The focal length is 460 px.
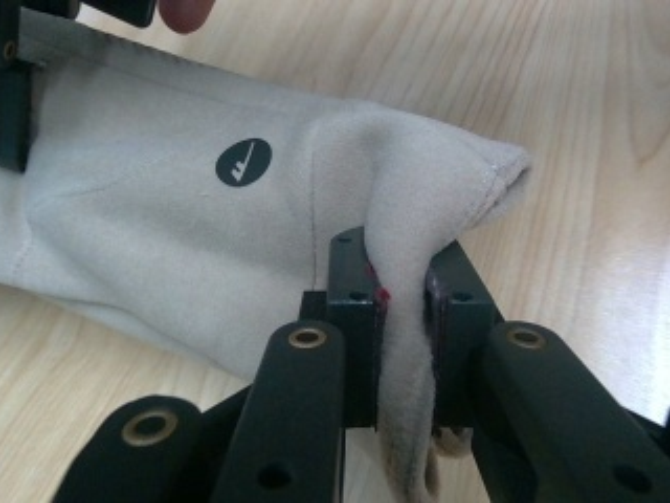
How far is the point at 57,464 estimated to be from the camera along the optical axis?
0.160m

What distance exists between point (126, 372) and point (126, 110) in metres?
0.092

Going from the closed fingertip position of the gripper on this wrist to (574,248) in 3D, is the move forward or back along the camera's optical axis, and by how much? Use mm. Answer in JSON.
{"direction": "forward", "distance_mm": 20}

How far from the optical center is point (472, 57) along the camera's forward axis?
173 mm

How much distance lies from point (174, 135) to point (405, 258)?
0.309 ft

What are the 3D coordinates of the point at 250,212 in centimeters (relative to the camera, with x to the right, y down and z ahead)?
(-2.4, -1.1, 12.9)

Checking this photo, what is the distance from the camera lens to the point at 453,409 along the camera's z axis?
0.079 m

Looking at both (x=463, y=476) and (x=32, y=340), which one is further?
(x=32, y=340)

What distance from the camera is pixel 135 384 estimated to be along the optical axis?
0.163 m

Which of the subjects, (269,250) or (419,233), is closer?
(419,233)

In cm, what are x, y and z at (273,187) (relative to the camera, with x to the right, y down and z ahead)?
(-1.7, -1.8, 12.8)

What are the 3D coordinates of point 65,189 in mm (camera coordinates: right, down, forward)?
(-87, -20, 149)

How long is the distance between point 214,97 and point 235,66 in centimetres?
7.3

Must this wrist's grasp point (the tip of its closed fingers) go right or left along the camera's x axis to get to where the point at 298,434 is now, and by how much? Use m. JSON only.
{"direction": "left", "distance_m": 0.017}

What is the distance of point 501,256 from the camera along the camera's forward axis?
5.49 inches

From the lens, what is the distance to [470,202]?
0.099 metres

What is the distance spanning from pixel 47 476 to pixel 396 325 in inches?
5.82

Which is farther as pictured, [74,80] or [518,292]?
[74,80]

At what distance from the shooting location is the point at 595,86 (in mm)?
152

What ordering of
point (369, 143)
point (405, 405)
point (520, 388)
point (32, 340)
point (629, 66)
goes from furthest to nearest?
point (32, 340)
point (629, 66)
point (369, 143)
point (405, 405)
point (520, 388)

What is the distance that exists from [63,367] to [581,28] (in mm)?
232

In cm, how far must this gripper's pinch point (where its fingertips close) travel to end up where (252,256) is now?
4.1

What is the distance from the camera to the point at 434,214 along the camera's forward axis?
96 mm

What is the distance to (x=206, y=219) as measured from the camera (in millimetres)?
133

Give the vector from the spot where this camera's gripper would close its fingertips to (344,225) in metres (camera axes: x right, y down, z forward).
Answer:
(-0.010, -0.015, 0.008)

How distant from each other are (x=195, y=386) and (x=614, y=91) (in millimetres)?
172

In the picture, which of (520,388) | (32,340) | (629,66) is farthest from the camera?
(32,340)
